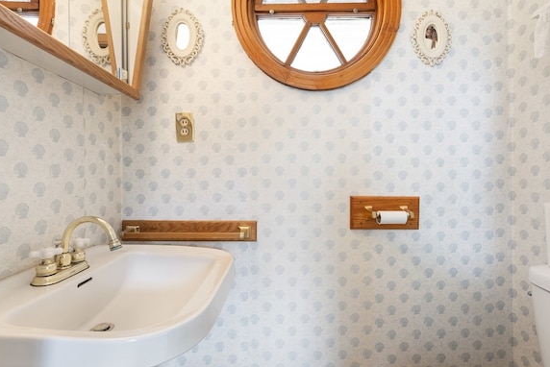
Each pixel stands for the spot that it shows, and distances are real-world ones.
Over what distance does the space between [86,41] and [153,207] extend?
66 centimetres

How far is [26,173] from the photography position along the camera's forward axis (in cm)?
78

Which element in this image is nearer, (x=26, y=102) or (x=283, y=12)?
(x=26, y=102)

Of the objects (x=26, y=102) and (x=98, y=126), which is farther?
(x=98, y=126)

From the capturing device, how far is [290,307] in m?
1.18

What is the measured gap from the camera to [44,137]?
84 cm

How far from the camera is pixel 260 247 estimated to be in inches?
46.5

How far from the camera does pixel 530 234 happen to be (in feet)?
3.52

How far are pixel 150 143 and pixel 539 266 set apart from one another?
60.5 inches

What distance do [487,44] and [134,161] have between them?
1645 mm

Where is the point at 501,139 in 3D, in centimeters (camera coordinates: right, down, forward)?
(100, -19, 114)

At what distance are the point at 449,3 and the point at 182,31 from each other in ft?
3.89

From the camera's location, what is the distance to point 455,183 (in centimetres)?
116

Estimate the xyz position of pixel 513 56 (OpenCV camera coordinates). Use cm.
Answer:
(104, -56, 112)

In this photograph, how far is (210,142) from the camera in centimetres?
117

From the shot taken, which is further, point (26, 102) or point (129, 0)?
point (129, 0)

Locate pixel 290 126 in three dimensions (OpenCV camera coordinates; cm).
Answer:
(7, -25, 116)

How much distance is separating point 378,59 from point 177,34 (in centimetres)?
88

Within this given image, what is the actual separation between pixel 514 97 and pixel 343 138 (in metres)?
0.76

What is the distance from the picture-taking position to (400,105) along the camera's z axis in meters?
1.15

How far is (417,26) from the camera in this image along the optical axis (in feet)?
3.71
